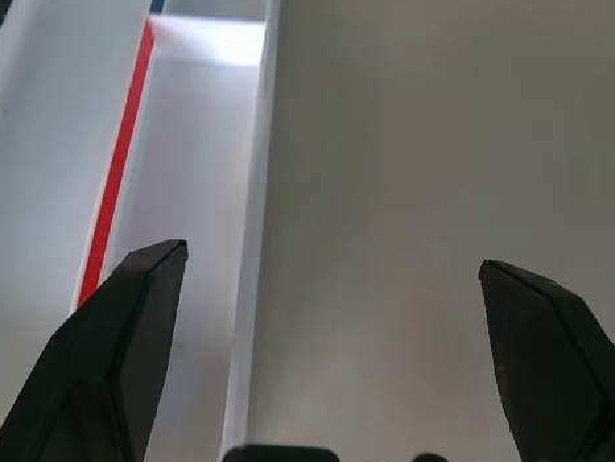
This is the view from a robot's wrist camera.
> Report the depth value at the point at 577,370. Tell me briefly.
3.2 inches or so.
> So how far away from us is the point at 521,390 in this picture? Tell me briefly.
Depth: 3.8 inches.
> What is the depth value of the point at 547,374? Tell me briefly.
About 3.5 inches from the camera.
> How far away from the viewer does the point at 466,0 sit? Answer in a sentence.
It's roughly 8.8 inches from the lens.
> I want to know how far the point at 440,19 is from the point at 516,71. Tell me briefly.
Approximately 1.5 inches.
